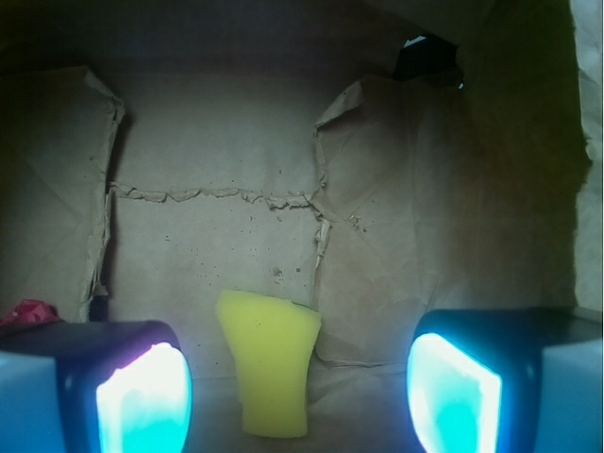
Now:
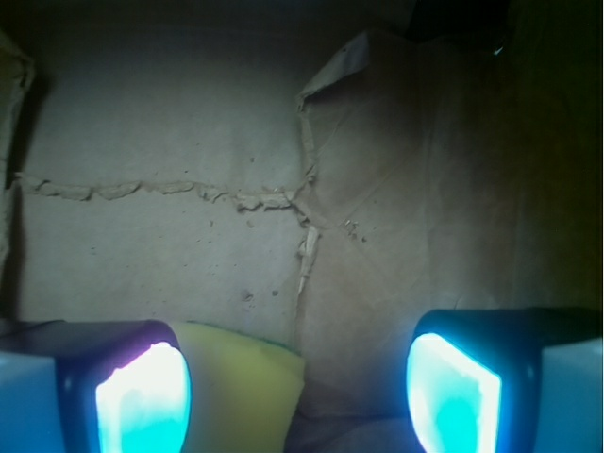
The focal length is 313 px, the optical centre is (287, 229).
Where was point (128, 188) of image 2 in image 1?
[192, 193]
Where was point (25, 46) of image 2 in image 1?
[111, 89]
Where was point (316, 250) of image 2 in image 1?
[328, 237]
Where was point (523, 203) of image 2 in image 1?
[482, 198]
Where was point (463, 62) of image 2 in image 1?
[436, 95]
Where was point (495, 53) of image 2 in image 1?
[460, 87]
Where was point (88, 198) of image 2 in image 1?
[163, 200]
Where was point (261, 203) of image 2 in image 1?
[287, 203]
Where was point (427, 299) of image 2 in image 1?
[416, 276]
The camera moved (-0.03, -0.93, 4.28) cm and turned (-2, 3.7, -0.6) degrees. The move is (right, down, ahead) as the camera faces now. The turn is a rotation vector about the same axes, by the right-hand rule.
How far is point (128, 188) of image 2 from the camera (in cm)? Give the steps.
In image 1: (192, 193)
Lens distortion: small
Corrected for the turn = (192, 193) rotated by (2, -3.7, 0.6) degrees = (169, 180)
Parallax in x = 169 - 128 = 41 px
Pixels from centre = 169 - 287 = -118 px
Depth = (focal length × move right - pixels from centre × move ahead) / parallax = (313 × (-0.03) - (-118) × 4.28) / 41 = (-9.39 - (-505.04)) / 41 = 495.65 / 41 = 12.1 cm
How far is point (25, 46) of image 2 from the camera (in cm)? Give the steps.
In image 1: (111, 89)
Lens distortion: too large to triangulate
Depth by eye ≈ 10.7 cm
